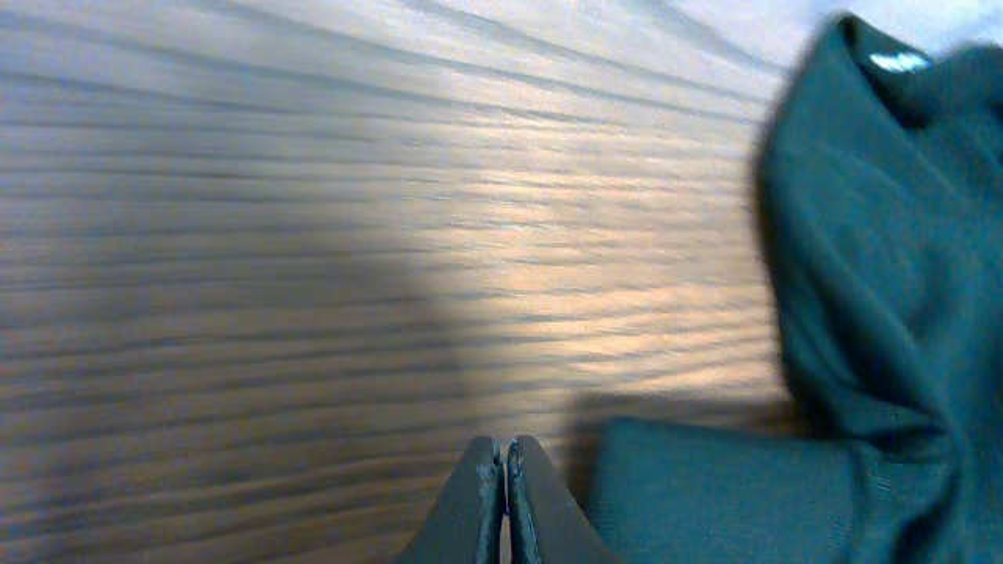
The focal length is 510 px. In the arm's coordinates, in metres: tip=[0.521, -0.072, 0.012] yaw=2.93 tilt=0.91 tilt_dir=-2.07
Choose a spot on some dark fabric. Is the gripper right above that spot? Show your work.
Dark fabric: at (883, 163)
Going straight down, the gripper lands at: (473, 466)
Offset right in the image: about 0.160 m
Offset up in the image: about 0.115 m
Image right, in the arm's axes = (cos(yaw), sin(yaw)) = (cos(2.93), sin(2.93)) = (-0.978, 0.210)
Image up, in the arm's axes = (-sin(yaw), cos(yaw)) = (-0.210, -0.978)
Move = offset right * image right + offset up * image up = 0.160 * (-0.978, 0.210) + 0.115 * (-0.210, -0.978) = (-0.181, -0.079) m
New position = tip + move = (0.521, -0.072) + (-0.181, -0.079) = (0.340, -0.151) m
Distance to move = sqrt((-0.181)^2 + (-0.079)^2) = 0.197 m
Lined up (within 0.02 m)? 0.197 >= 0.02, so no
